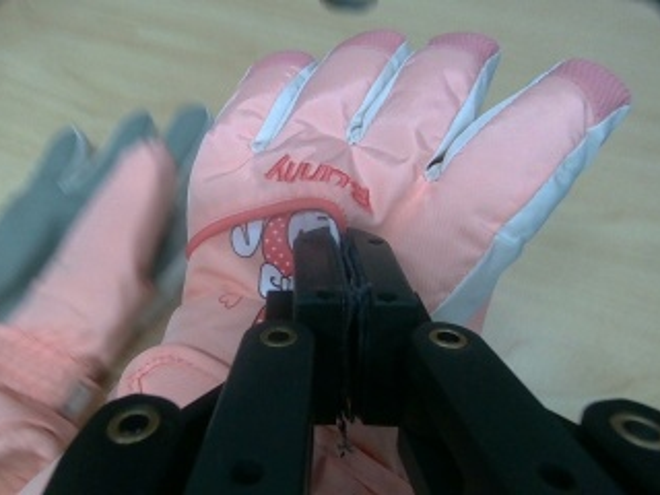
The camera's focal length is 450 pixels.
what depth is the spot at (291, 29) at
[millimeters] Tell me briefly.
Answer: The camera sees the spot at (291, 29) at a depth of 338 mm.
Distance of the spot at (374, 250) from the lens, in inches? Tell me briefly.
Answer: In this image, the depth of the spot at (374, 250) is roughly 3.9 in.
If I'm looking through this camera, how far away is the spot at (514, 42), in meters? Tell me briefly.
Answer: Relative to the camera, the spot at (514, 42) sits at a depth of 0.347 m.
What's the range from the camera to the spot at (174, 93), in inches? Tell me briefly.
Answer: The spot at (174, 93) is at a depth of 11.5 in.
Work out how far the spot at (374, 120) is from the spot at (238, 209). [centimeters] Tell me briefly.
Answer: The straight-line distance between the spot at (374, 120) and the spot at (238, 209) is 5.4 cm.
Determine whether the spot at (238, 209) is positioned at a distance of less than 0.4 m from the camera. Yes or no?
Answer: Yes.
